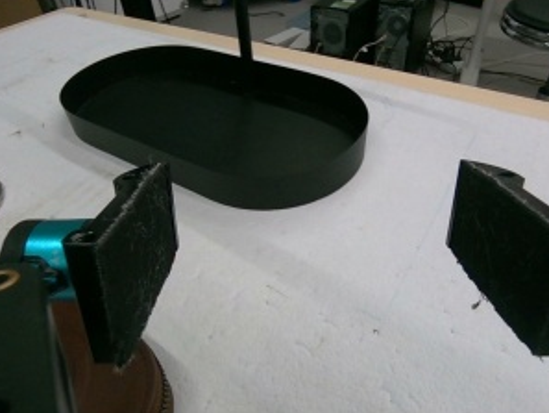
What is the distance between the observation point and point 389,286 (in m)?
0.22

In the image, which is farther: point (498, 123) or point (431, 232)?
point (498, 123)

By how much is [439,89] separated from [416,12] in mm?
1388

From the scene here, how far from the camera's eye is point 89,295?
0.08 m

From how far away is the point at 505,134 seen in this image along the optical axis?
32.6 cm

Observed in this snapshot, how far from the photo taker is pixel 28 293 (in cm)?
6.5

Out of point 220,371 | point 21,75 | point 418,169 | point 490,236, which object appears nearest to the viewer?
point 490,236

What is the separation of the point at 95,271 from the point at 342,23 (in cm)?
164.3

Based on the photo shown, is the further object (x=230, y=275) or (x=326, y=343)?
(x=230, y=275)

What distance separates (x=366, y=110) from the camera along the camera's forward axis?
0.31 metres

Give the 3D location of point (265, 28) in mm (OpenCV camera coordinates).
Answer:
(-55, -1080, 2445)

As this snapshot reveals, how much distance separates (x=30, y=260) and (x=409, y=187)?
0.25 m

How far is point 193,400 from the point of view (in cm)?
18.4

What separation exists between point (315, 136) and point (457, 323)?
19.0 cm

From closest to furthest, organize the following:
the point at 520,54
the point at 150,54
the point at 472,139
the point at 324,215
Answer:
the point at 324,215
the point at 472,139
the point at 150,54
the point at 520,54

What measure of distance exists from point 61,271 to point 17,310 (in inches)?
0.76

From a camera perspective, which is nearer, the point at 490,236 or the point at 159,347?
the point at 490,236

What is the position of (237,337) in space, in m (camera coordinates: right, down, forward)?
(-0.019, 0.067, 0.205)

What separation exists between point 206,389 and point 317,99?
268mm

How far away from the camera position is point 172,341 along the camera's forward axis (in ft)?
0.68

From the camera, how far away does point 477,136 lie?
326 mm

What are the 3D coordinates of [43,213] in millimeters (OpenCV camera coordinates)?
(-166, 5, 289)

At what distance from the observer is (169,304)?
0.22m
